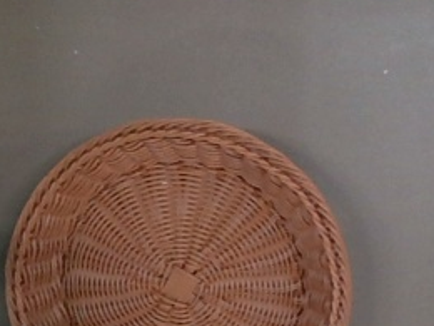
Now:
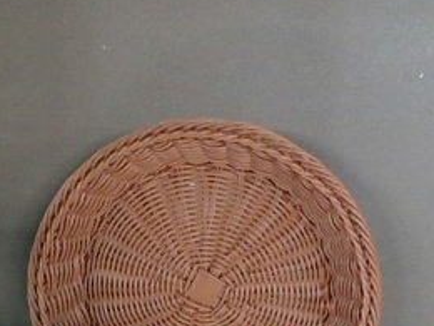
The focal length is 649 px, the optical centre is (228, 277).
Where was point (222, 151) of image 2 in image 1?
[192, 149]
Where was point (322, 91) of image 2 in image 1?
[290, 89]
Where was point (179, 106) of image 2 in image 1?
[150, 107]
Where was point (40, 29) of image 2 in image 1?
[13, 35]
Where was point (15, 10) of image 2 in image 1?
out of view
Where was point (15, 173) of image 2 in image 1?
out of view
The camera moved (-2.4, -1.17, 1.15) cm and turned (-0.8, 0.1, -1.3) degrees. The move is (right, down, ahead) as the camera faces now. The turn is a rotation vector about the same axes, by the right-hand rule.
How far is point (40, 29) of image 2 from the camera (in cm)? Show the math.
Same point in image 1: (13, 35)
Lens distortion: small
Without the rotation = (13, 35) rotated by (0.8, -0.1, 1.3) degrees = (16, 20)
Parallax in x = 16 - 40 = -24 px
Pixels from centre = 16 - 228 = -212 px
Depth = (focal length · move right - pixels from centre · move ahead) / parallax = (649 · (-2.4) - (-212) · 1.15) / (-24) = (-1557.6 - (-243.8)) / (-24) = -1313.8 / (-24) = 54.7 cm
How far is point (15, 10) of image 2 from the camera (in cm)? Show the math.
Same point in image 1: out of view, so can't triangulate
Depth by eye ≈ 53.9 cm
